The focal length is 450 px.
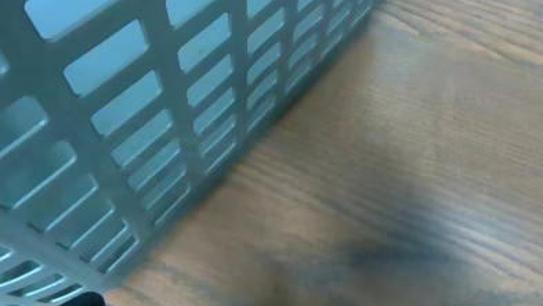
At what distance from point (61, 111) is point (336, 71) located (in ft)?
0.763

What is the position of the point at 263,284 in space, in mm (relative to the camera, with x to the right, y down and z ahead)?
(-4, 74, 256)

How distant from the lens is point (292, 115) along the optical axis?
12.31 inches

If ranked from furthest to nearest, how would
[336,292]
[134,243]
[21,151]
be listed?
[336,292] → [134,243] → [21,151]

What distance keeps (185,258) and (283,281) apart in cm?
5.8

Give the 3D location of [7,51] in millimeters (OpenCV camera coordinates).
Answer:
(-59, -23, 108)

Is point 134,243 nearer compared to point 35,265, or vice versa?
point 35,265

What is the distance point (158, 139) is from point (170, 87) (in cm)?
2.5

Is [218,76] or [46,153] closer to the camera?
[46,153]

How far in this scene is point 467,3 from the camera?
371mm

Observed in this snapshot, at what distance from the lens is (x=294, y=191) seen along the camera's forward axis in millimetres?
285

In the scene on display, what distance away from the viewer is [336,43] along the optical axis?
0.299 meters

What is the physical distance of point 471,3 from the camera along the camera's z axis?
37.1cm

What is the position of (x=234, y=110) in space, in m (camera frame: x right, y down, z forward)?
(-0.018, -0.021, 0.226)

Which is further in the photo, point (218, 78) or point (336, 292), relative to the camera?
point (336, 292)

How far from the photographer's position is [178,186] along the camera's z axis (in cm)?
23.1

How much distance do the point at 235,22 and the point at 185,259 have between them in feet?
0.481

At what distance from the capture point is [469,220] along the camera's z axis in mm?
271

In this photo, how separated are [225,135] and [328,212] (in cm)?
8.4

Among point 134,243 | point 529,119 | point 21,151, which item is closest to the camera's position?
point 21,151

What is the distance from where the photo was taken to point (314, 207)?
279mm

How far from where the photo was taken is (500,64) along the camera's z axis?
1.102 ft

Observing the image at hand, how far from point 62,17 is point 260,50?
0.208m
